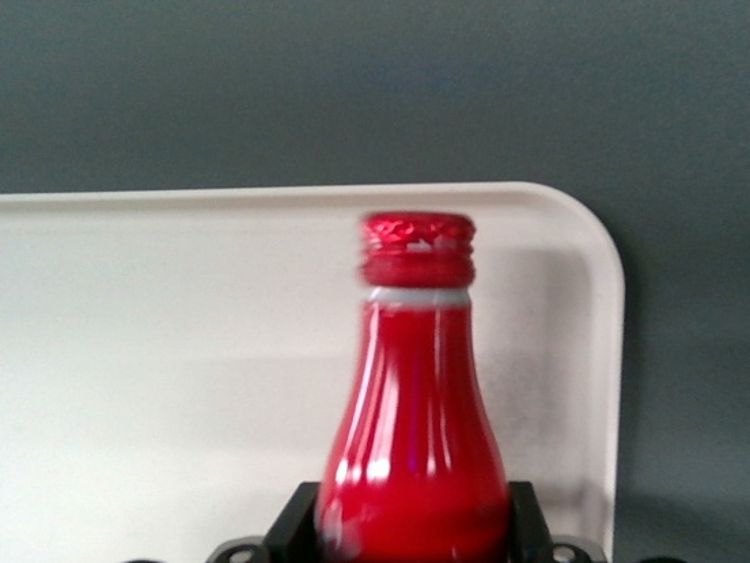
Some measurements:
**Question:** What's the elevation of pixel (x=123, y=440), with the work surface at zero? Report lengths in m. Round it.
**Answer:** 0.00

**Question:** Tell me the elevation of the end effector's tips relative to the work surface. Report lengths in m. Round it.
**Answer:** 0.04

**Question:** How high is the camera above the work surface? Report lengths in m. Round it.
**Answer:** 0.19

